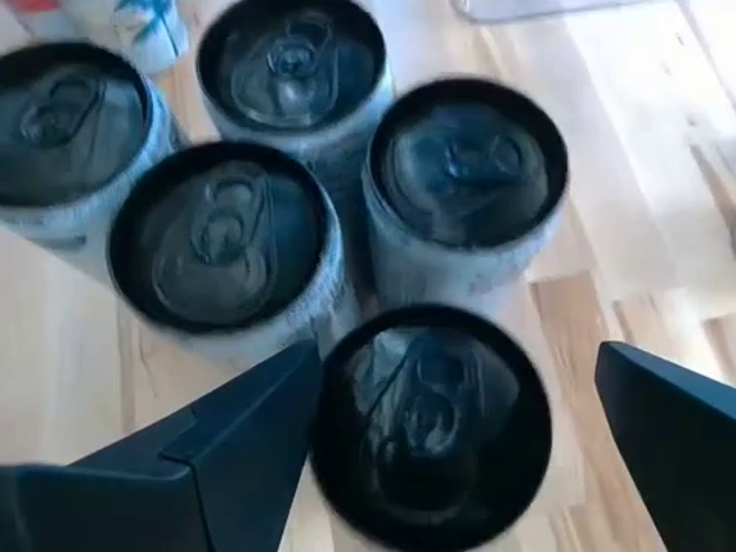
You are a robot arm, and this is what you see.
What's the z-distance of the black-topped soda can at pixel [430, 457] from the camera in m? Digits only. 0.104
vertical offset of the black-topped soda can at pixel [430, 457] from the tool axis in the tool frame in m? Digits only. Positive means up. -0.017
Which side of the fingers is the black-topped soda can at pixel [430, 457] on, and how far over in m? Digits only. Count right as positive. -0.008
